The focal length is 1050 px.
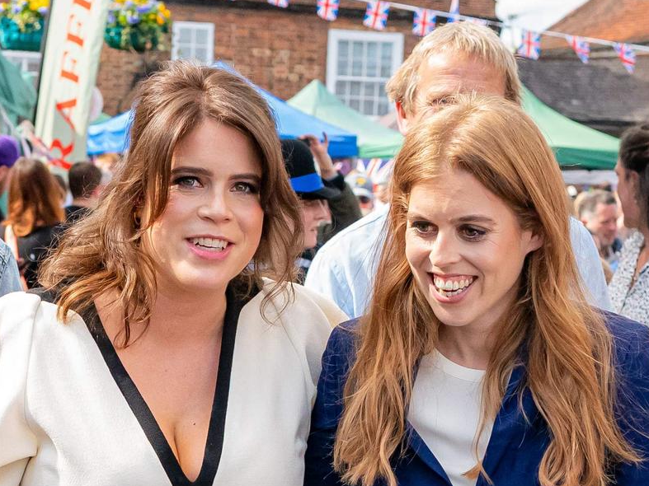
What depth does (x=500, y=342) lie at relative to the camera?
2.19 meters

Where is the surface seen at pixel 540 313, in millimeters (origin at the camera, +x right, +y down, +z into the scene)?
(433, 142, 2134)

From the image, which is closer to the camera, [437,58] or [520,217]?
[520,217]

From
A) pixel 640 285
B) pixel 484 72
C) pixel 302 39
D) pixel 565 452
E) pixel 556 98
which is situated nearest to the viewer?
pixel 565 452

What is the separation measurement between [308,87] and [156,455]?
1289 cm

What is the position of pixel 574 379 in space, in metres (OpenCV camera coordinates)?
(0.48, 0.27, 2.07)

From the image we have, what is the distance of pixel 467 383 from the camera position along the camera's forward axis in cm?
218

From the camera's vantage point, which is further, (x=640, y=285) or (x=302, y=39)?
(x=302, y=39)

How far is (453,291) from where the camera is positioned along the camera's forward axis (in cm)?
208

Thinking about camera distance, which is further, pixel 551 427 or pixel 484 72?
pixel 484 72

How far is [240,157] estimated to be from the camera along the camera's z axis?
2171 millimetres

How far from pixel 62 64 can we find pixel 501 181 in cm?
551

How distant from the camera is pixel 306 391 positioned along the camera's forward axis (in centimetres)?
231

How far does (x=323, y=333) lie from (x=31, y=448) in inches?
28.7

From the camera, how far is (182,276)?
2.13 meters

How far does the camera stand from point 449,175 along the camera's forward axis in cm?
205

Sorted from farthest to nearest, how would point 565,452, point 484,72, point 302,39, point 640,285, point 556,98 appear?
point 556,98
point 302,39
point 640,285
point 484,72
point 565,452

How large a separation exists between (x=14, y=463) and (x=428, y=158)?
103 cm

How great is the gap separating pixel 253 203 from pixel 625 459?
898 mm

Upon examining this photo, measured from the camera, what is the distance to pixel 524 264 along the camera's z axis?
2214 millimetres

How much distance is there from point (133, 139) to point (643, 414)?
46.2 inches

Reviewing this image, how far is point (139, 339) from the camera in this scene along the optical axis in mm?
2211

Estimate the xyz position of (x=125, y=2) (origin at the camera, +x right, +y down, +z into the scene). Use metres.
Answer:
(-2.56, -3.11, 13.43)
